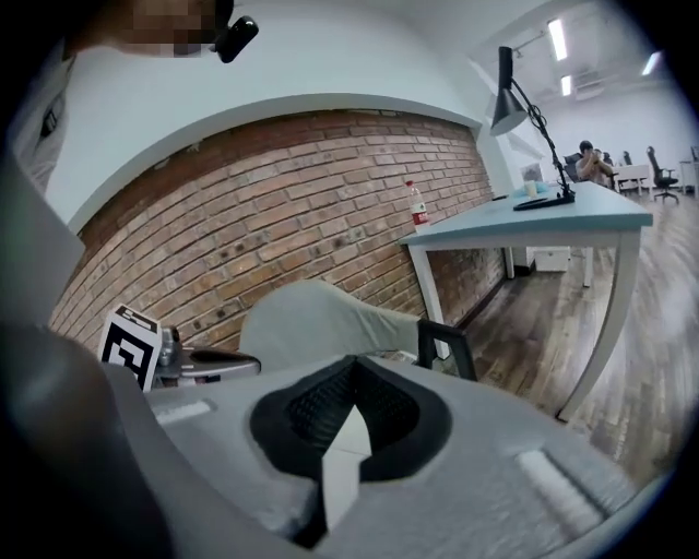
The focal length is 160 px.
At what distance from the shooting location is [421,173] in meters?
0.784

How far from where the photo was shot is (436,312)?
786 millimetres

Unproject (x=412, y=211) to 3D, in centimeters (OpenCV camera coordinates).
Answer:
(26.2, -28.0, 66.2)

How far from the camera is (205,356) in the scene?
0.553 ft

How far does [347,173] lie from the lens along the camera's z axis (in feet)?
2.088

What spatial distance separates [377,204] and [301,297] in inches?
20.47

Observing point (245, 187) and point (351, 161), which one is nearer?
point (245, 187)

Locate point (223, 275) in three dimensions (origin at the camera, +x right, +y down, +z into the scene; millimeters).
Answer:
(-452, -1, 495)

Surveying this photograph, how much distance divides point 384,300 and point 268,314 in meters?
0.502

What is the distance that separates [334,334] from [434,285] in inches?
22.19

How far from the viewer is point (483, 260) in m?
1.052

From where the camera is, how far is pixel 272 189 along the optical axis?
53.6 centimetres

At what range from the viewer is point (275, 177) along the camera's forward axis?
53.5 cm

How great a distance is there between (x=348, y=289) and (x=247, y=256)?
407 mm

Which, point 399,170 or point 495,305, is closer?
point 399,170

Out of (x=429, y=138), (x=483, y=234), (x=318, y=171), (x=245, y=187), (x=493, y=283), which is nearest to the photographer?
(x=483, y=234)

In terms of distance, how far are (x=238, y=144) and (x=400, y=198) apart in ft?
2.436

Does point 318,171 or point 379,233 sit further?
point 379,233

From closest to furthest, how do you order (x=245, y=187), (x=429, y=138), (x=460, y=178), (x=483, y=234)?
1. (x=483, y=234)
2. (x=245, y=187)
3. (x=429, y=138)
4. (x=460, y=178)

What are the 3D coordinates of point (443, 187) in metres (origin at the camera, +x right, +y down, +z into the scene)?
(0.562, -0.542, 0.857)

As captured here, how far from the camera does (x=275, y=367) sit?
368mm

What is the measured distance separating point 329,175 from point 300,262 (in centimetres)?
37.6

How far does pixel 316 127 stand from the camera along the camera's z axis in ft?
1.855
